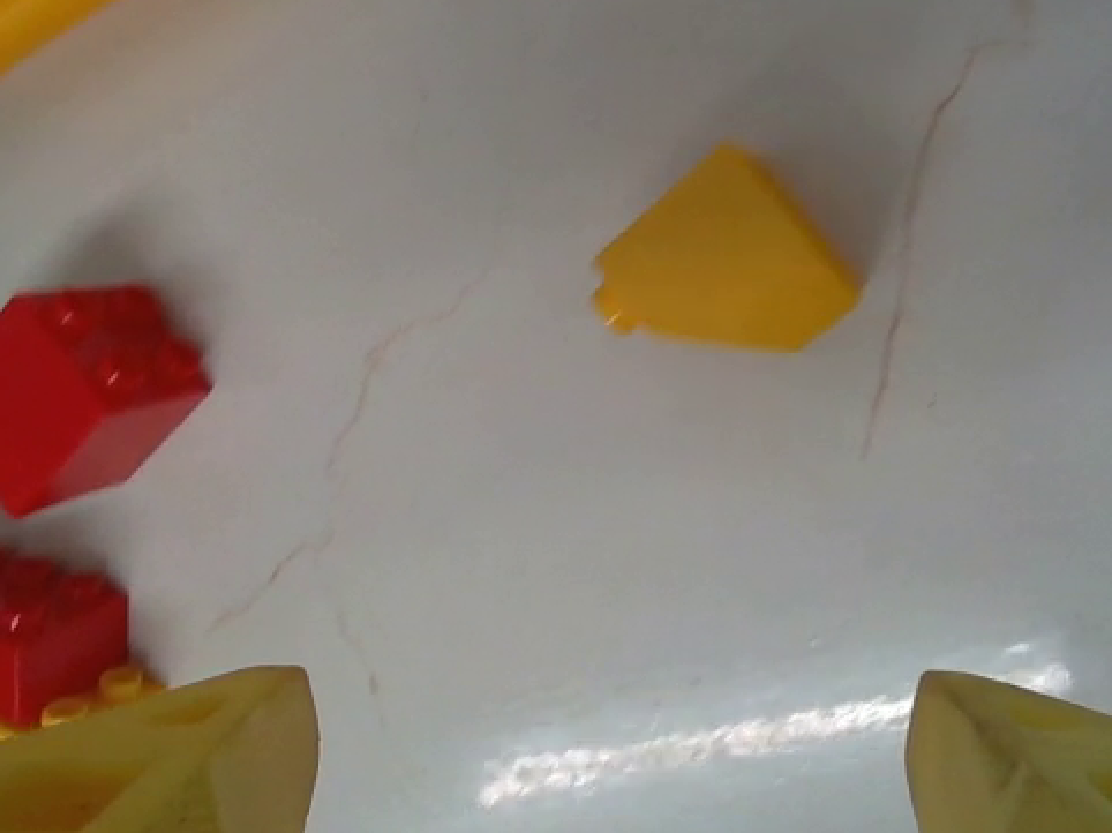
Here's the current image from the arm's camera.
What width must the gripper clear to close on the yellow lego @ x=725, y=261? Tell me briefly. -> Edge to edge, the yellow lego @ x=725, y=261 spans 1.1 in.
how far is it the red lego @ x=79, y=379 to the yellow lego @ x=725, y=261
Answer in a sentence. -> Measured in 3D, the distance from the red lego @ x=79, y=379 to the yellow lego @ x=725, y=261 is 5.1 in.
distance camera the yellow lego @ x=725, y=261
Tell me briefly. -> The camera depth at the yellow lego @ x=725, y=261 is 5.4 in.
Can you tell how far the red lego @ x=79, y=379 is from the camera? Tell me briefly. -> The camera depth at the red lego @ x=79, y=379 is 7.0 in.
